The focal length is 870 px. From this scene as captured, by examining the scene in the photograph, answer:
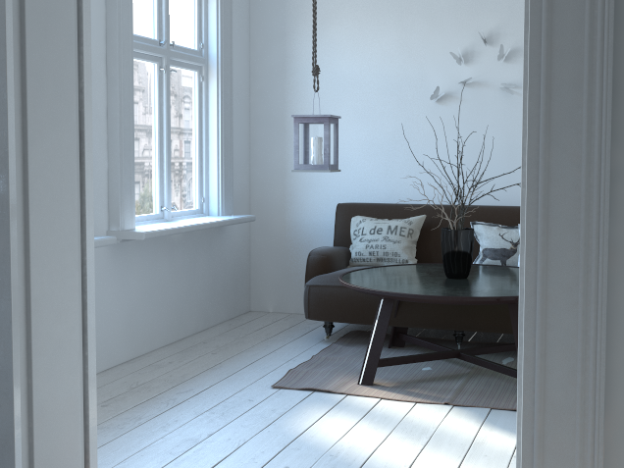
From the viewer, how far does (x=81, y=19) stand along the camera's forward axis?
2.53m

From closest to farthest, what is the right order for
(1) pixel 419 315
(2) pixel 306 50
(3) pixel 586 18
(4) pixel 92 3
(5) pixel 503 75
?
(3) pixel 586 18, (4) pixel 92 3, (1) pixel 419 315, (5) pixel 503 75, (2) pixel 306 50

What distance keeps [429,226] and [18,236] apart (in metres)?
3.77

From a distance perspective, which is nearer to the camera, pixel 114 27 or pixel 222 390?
pixel 222 390

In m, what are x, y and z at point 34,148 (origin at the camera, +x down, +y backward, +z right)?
(-0.23, -2.35, -0.74)

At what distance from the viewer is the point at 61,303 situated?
8.15 feet

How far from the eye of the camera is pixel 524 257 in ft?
6.24

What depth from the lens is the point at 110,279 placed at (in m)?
4.78

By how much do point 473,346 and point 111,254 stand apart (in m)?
2.20

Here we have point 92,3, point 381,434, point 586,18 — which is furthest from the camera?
point 92,3

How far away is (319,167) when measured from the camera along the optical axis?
4830 mm

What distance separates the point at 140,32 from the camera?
5.13 metres

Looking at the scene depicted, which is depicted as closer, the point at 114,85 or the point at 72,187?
the point at 72,187

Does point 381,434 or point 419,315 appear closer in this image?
point 381,434

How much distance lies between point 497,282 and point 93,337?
2510 mm

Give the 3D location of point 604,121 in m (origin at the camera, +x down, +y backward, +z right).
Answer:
(-0.23, -1.78, 0.61)

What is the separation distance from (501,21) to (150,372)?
321cm

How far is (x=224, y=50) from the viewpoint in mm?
5843

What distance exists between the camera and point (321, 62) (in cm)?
620

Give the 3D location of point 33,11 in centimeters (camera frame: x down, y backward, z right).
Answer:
(-59, -232, -73)

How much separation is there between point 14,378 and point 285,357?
9.22ft

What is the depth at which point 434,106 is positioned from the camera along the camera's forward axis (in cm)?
595

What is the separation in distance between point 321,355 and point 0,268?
288 cm
